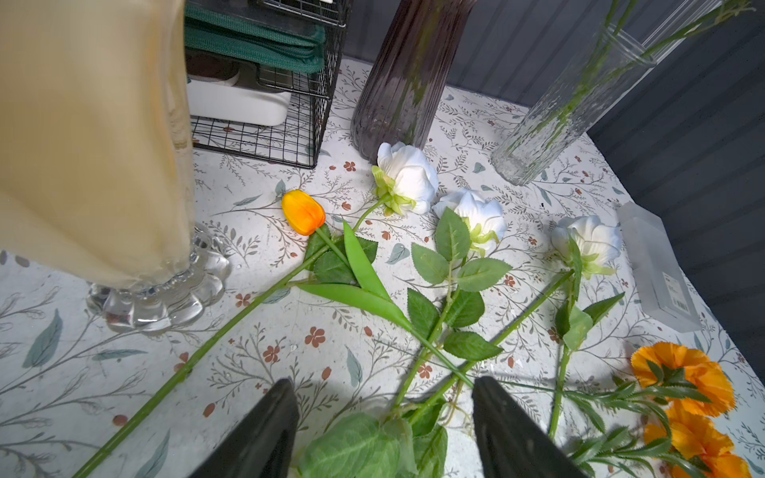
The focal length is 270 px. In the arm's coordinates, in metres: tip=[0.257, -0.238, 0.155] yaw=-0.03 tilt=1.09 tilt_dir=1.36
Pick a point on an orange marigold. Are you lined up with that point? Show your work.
Orange marigold: at (667, 354)
Where the gripper would land, going straight down: (322, 413)
Offset right in the image ≈ 0.382 m
Offset up in the image ≈ 0.056 m
Image right, in the arm's axes = (cos(yaw), sin(yaw)) = (cos(-0.03), sin(-0.03)) = (1.000, -0.030)
Image up, in the arm's axes = (-sin(yaw), cos(yaw)) = (0.030, 1.000)
Move = offset right × image right + offset up × image up = 0.382 × (1.000, -0.030) + 0.056 × (0.030, 1.000) = (0.384, 0.045) m
Target = tip + move = (0.257, -0.238) + (0.384, 0.045) = (0.641, -0.193) m
Length of the move = √(0.384² + 0.045²) = 0.387 m
Lined up (within 0.02 m)? 0.387 ≥ 0.02, so no
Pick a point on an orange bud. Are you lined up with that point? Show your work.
Orange bud: at (304, 211)
Where the gripper would land, going straight down: (322, 413)
Offset right in the image ≈ -0.041 m
Offset up in the image ≈ 0.151 m
Image right, in the arm's axes = (cos(yaw), sin(yaw)) = (cos(-0.03), sin(-0.03)) = (1.000, -0.030)
Image up, in the arm's axes = (-sin(yaw), cos(yaw)) = (0.030, 1.000)
Move = offset right × image right + offset up × image up = -0.041 × (1.000, -0.030) + 0.151 × (0.030, 1.000) = (-0.036, 0.152) m
Target = tip + move = (0.257, -0.238) + (-0.036, 0.152) = (0.221, -0.086) m
Length of the move = √((-0.036)² + 0.152²) = 0.156 m
Lined up (within 0.02 m)? 0.156 ≥ 0.02, so no
